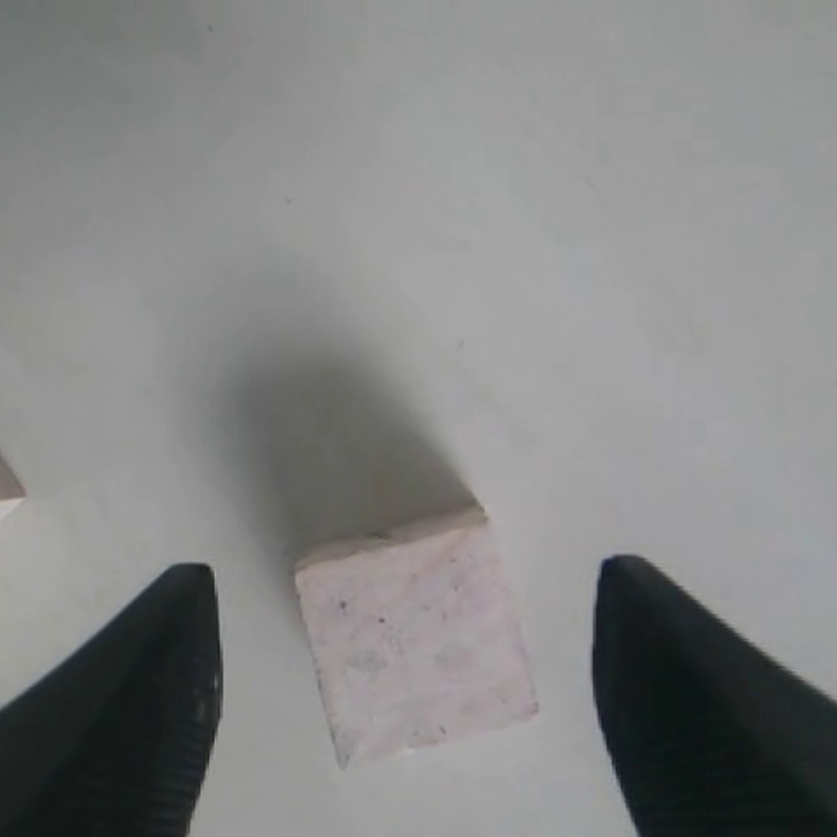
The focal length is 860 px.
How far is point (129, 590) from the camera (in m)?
0.208
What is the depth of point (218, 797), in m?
0.204
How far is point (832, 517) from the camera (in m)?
0.200
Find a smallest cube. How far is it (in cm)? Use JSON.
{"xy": [417, 637], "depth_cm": 16.3}
